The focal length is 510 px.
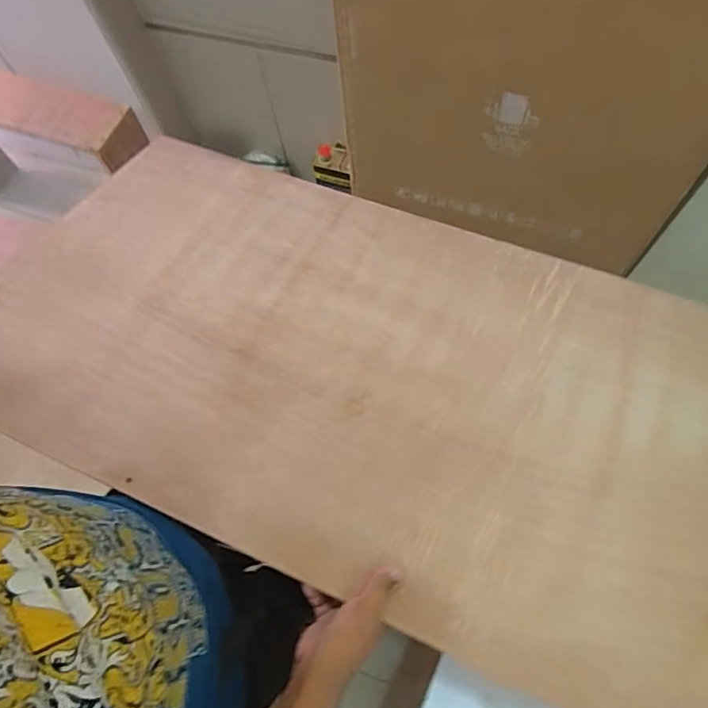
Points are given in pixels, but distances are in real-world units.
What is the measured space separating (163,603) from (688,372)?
70.9 cm

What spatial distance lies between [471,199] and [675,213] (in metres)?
0.446

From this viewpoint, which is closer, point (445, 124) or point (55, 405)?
point (55, 405)

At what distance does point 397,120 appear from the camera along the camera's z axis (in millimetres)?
1163

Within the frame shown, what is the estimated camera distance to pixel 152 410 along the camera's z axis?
659mm

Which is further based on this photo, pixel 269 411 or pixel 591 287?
pixel 591 287

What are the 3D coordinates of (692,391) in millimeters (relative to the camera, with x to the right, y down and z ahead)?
(462, 51, 685)

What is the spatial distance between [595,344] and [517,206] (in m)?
0.617

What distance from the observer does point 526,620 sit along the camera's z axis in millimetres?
530

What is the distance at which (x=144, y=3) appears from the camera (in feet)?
4.656

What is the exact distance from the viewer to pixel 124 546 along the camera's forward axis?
0.375 m

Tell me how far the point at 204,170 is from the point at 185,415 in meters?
0.523

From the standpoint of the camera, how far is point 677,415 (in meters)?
0.667

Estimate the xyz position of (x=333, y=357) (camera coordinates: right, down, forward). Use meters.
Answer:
(-0.028, 0.006, 0.721)

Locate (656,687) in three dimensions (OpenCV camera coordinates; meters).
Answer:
(0.303, 0.334, 0.499)

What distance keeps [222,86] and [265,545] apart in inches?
57.40

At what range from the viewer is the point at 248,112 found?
160.8cm

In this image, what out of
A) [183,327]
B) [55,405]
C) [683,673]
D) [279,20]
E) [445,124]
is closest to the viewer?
[683,673]

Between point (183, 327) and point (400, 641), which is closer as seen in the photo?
point (183, 327)

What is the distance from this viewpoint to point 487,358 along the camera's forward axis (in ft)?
2.376

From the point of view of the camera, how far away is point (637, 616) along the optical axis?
0.536m

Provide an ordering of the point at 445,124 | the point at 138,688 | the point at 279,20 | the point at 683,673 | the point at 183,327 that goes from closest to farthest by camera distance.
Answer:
the point at 138,688, the point at 683,673, the point at 183,327, the point at 445,124, the point at 279,20

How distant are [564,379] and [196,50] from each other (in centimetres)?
141.8
